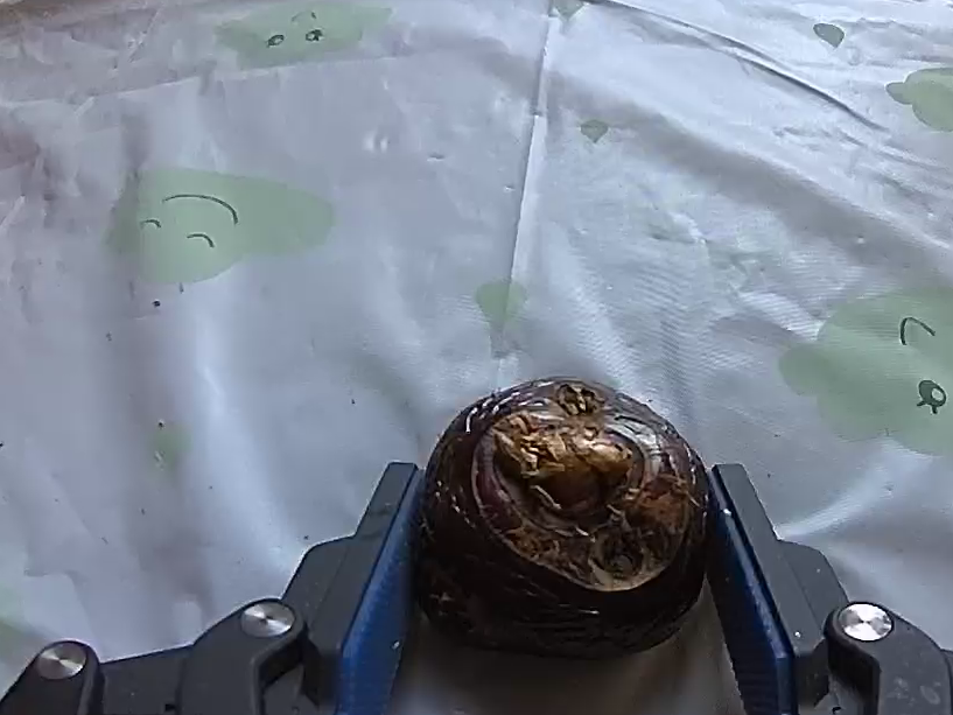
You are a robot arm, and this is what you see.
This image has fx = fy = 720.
Q1. open gripper how much for the dark brown round fruit?
A1. 44 millimeters

Q2. How far into the scene is the dark brown round fruit, counting from the camera?
A2. 99 millimeters

